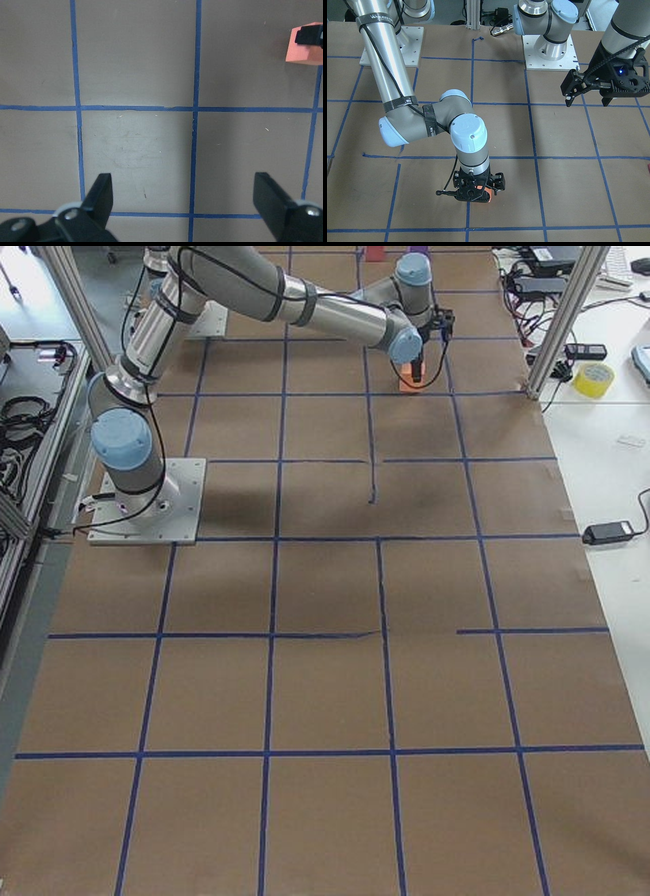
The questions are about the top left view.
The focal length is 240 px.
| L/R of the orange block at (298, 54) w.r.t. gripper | Right |
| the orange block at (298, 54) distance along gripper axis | 276 mm |
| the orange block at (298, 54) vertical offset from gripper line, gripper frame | 99 mm up |
